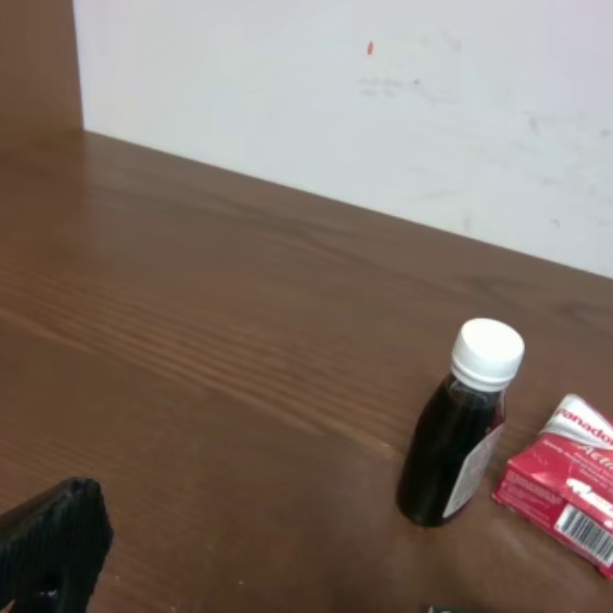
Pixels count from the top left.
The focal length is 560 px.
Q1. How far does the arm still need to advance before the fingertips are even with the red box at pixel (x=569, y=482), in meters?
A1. ~0.147 meters

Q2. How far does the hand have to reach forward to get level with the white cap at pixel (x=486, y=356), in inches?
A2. ~5.3 inches

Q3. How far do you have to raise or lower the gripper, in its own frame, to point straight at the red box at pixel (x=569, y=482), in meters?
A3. down 0.135 meters

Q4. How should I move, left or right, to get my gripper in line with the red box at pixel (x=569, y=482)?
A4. right

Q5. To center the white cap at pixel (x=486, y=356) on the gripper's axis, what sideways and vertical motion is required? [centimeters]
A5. right 5.7 centimeters and down 5.2 centimeters

